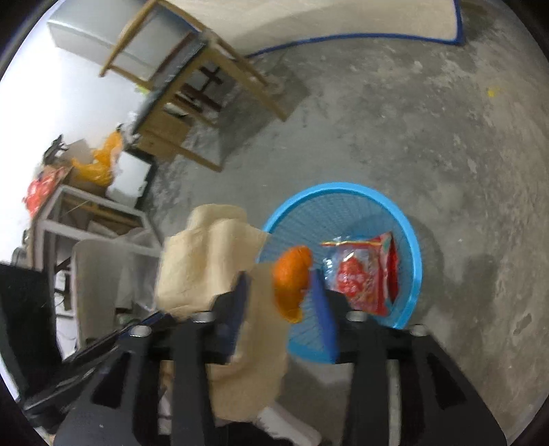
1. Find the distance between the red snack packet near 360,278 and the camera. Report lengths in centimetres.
Relative to the camera, the red snack packet near 360,278 sits at a depth of 32.6 centimeters.
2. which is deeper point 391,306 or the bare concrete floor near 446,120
Looking at point 391,306 and the bare concrete floor near 446,120, the one further back is the bare concrete floor near 446,120.
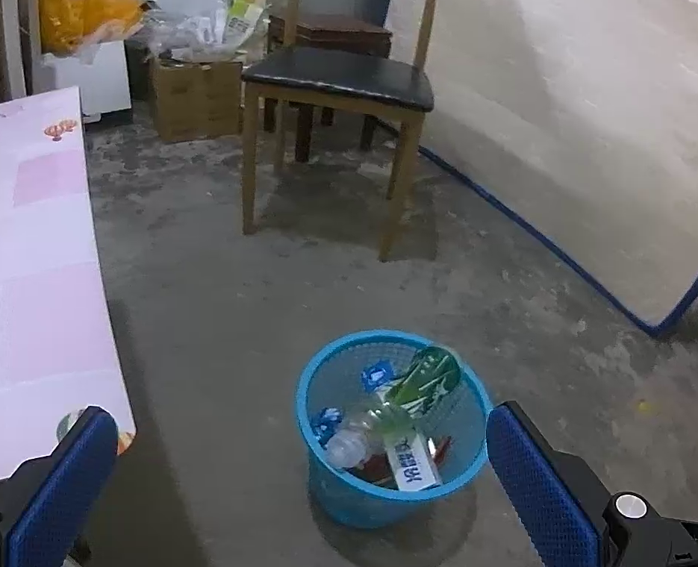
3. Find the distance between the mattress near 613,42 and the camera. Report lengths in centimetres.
Relative to the camera, the mattress near 613,42 sits at a depth of 94.6 centimeters.
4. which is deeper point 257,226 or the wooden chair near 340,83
Looking at point 257,226 and the wooden chair near 340,83, the one further back is point 257,226.
